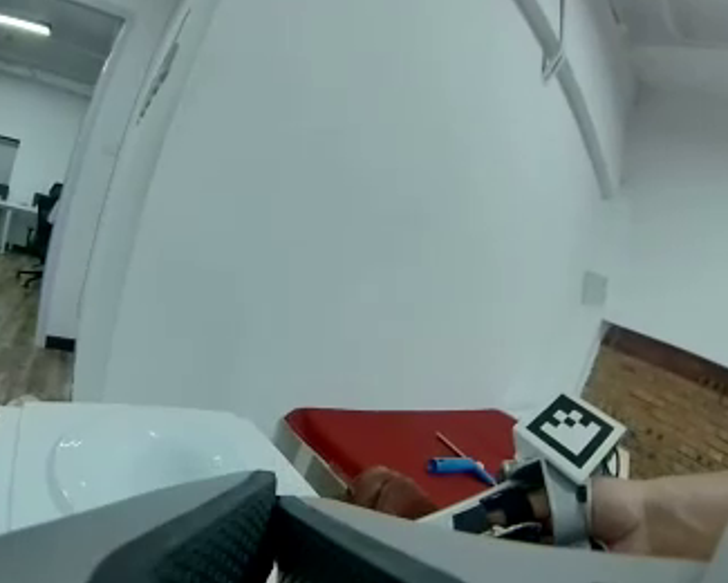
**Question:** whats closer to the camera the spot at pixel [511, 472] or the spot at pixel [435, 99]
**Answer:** the spot at pixel [511, 472]

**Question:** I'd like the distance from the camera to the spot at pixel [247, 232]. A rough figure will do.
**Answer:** ~52 cm

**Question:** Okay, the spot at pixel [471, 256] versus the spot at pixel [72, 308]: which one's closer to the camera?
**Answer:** the spot at pixel [471, 256]

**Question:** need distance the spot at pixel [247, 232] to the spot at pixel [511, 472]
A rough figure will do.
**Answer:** ~47 cm

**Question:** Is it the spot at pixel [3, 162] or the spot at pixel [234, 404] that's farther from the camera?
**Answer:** the spot at pixel [3, 162]

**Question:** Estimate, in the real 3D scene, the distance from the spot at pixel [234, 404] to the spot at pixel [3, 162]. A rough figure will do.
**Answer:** ~545 cm

